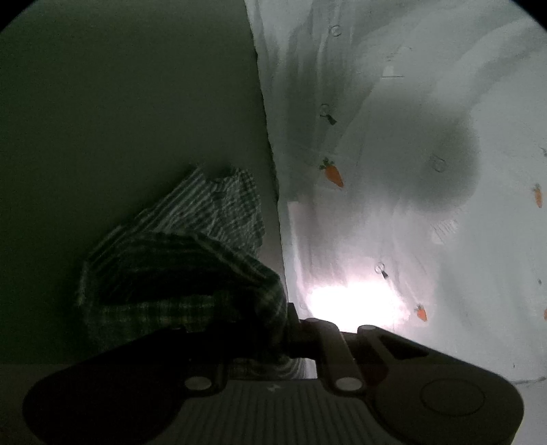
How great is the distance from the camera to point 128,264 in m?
0.165

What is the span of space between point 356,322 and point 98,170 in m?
0.744

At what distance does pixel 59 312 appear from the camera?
125 mm

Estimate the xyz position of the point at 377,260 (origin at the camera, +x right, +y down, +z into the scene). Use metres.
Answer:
(0.260, 0.052, 0.593)

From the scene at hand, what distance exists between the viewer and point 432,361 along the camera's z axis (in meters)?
0.060

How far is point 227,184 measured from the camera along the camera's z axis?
32.8 cm

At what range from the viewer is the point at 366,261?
1.989ft

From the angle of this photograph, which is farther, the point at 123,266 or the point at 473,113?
the point at 473,113

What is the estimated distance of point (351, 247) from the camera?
1.970 feet

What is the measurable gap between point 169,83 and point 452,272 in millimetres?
700

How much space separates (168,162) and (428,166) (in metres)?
0.482

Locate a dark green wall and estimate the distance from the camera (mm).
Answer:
[120, 103], 162 mm

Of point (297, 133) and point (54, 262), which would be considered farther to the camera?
point (297, 133)

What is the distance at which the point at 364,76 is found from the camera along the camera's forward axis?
1.318 feet

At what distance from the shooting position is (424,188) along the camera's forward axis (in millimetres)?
470

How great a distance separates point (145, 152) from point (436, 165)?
51.6cm

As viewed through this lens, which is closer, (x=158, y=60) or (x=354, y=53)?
(x=158, y=60)

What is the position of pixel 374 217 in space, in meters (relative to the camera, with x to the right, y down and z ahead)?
(0.230, -0.049, 0.544)
